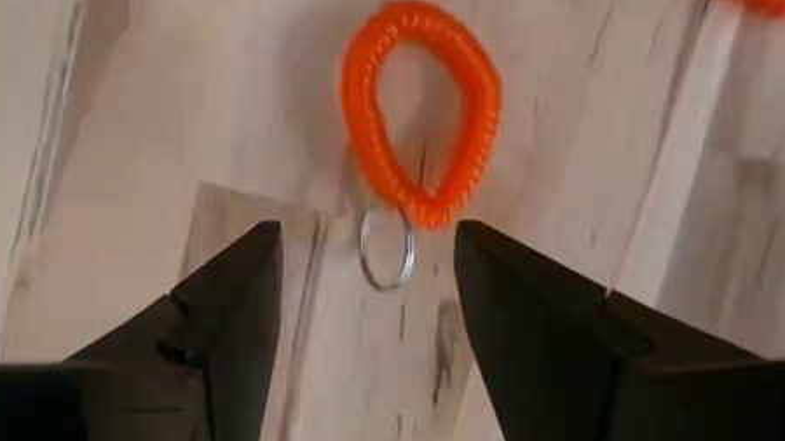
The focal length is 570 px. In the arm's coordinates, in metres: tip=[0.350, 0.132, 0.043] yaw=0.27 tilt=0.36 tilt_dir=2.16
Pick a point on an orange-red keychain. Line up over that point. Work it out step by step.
Orange-red keychain: pixel (412, 21)
Going straight down, the gripper lands at: (383, 208)
Error right in the image ≈ 0.008 m
Error up in the image ≈ 0.051 m
Image right, in the arm's axes = (cos(yaw), sin(yaw)) = (cos(0.27), sin(0.27)) = (0.964, 0.267)
Image up, in the arm's axes = (-sin(yaw), cos(yaw)) = (-0.267, 0.964)
Move = error right · image right + error up · image up = 0.008 · (0.964, 0.267) + 0.051 · (-0.267, 0.964) = (-0.006, 0.051) m
Target = tip + move = (0.350, 0.132) + (-0.006, 0.051) = (0.344, 0.183) m
Distance to move = √((-0.006)² + 0.051²) = 0.051 m
Already lined up (within 0.02 m)? 0.051 ≥ 0.02, so no
